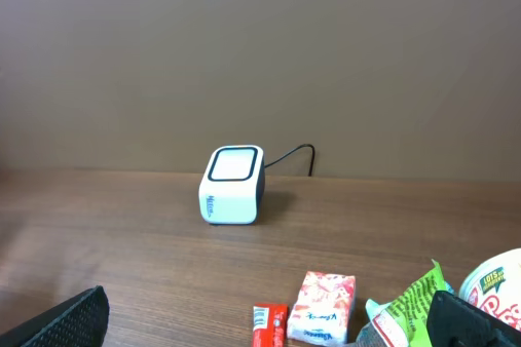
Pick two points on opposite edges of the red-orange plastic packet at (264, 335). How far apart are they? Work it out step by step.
Real size ≈ 2.9 cm
Edges: (253, 335), (284, 337)
Apparent size = √((284 - 253)² + (337 - 335)²) = 31 px
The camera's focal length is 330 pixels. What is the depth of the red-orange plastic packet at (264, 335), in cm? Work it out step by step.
Depth = focal length · real size / apparent size = 330 · 2.9 / 31 = 30.9 cm
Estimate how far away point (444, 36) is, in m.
0.483
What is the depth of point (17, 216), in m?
0.604
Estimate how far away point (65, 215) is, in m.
0.590
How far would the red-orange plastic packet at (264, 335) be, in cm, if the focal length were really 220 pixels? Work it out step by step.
Depth = focal length · real size / apparent size = 220 · 2.9 / 31 = 20.6 cm
